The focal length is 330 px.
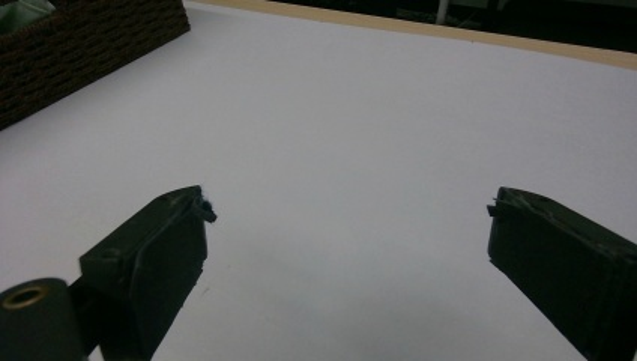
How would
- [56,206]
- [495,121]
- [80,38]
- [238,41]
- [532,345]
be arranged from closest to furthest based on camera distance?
1. [532,345]
2. [56,206]
3. [495,121]
4. [80,38]
5. [238,41]

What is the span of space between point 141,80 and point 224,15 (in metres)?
0.19

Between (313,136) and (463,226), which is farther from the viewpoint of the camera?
(313,136)

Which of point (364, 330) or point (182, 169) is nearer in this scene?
point (364, 330)

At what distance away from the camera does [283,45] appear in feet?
1.34

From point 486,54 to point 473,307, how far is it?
0.980 ft

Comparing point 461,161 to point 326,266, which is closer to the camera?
point 326,266

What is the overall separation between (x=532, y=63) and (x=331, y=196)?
0.911 ft

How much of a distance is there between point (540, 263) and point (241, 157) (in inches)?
9.11

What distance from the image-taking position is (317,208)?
0.755 feet

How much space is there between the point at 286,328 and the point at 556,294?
0.14 m

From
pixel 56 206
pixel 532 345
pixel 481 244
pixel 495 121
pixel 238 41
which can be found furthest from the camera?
pixel 238 41

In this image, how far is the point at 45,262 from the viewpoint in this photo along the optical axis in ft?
0.70

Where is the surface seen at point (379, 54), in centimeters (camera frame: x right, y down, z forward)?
(7.1, -14.5, 37.7)

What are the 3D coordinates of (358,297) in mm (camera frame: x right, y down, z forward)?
(23, 66, 184)

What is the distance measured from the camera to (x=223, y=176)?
0.844ft

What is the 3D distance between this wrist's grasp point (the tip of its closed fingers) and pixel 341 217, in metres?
0.11

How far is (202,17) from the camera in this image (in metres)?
0.50

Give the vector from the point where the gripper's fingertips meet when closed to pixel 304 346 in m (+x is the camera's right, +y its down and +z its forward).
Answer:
(-0.016, 0.079, 0.055)

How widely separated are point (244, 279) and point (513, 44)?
1.341ft

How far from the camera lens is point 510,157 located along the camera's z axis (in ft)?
0.83

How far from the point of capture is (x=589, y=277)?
64 mm

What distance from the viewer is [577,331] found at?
0.224 ft

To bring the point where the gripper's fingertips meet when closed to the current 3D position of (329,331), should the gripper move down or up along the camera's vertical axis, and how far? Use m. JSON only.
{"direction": "down", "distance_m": 0.074}

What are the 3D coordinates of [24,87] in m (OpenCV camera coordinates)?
(-0.290, -0.091, 0.321)

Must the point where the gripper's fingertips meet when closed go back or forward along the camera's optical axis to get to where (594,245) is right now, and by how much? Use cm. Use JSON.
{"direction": "back", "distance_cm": 4.9}

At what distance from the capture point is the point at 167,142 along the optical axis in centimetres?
29.2
